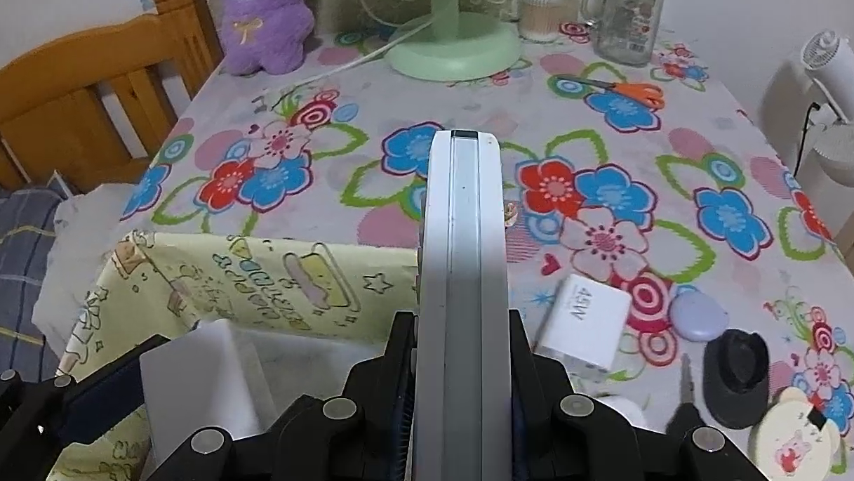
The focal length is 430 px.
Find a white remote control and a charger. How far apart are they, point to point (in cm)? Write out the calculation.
White remote control: at (459, 269), depth: about 9.9 cm
Charger: at (193, 388), depth: about 10.4 cm
Offset in the image plane: about 8.8 cm
Depth offset = 10.4 - 9.9 = 0.5 cm
Distance = sqrt(offset in the image plane^2 + depth offset^2) = sqrt(8.8^2 + 0.5^2) = 8.8 cm
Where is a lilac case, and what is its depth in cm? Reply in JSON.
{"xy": [698, 314], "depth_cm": 25.8}
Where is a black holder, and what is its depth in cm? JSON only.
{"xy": [736, 378], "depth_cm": 21.9}
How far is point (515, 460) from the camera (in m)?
0.076
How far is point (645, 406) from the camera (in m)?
0.228
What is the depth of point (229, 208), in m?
0.350
